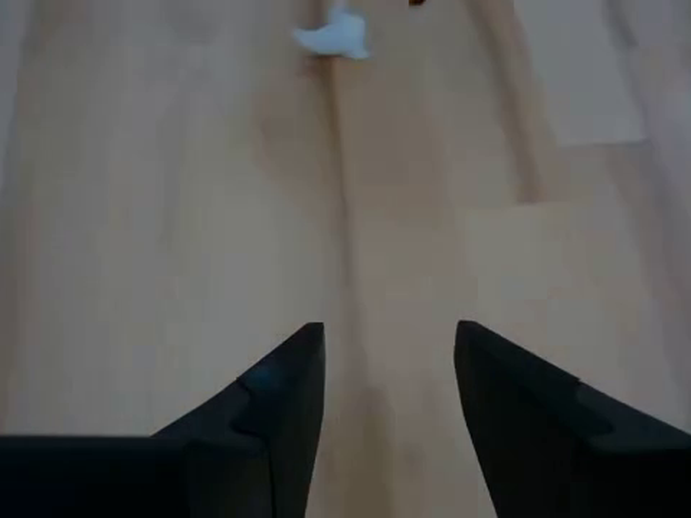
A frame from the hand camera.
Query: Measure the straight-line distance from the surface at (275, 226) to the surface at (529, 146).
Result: 0.114 meters.
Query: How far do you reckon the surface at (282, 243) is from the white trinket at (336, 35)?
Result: 0.098 meters.
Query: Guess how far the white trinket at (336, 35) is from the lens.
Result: 0.207 meters.
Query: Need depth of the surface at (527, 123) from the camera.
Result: 0.206 meters.
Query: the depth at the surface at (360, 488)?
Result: 0.154 meters.
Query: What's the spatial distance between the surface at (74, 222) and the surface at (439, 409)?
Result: 0.155 meters.
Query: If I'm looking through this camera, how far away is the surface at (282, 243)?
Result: 0.182 meters.
